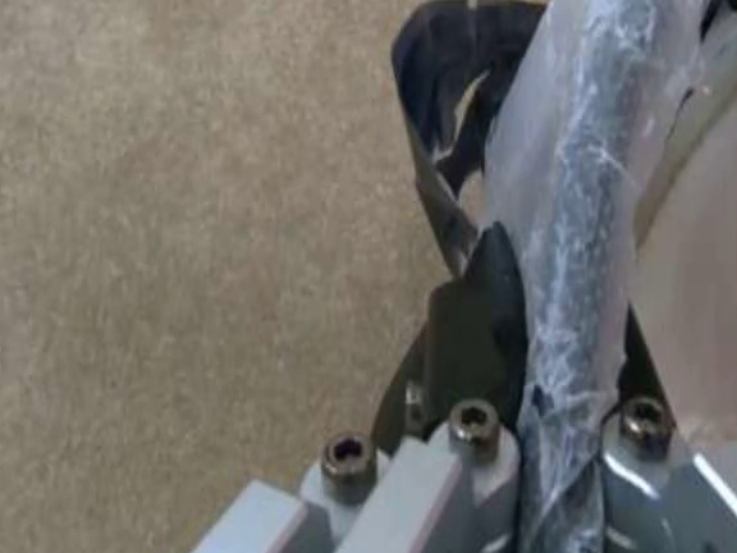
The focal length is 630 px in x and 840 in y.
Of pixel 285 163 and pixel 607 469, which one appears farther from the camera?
pixel 285 163

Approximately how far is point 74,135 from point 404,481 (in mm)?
482

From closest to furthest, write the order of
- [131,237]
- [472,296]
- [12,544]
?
[472,296], [12,544], [131,237]

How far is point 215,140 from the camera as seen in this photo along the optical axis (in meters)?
0.51

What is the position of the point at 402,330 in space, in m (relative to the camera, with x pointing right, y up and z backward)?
(0.027, -0.030, -0.472)

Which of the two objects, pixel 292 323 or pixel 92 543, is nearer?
pixel 92 543

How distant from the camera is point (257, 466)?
0.43 meters

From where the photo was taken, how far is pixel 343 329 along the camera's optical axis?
1.544 ft

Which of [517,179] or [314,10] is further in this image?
[314,10]

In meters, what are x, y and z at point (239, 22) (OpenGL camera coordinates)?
(-0.105, 0.159, -0.545)

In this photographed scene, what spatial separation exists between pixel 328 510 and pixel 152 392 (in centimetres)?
38.4

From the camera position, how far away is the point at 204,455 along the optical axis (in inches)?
17.17

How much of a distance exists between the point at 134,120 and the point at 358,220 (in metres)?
0.18

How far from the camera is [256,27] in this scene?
0.55 metres

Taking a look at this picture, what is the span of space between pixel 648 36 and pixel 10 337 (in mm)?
455

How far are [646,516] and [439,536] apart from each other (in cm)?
3.1

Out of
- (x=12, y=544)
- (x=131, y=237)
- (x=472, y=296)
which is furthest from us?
(x=131, y=237)

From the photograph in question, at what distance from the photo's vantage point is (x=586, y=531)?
0.289 feet

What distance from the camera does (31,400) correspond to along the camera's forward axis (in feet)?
1.44

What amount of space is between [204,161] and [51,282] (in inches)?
4.73

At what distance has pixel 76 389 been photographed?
442 mm

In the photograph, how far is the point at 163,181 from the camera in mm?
495

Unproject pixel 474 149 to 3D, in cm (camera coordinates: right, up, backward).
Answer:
(2.7, 2.4, -15.7)
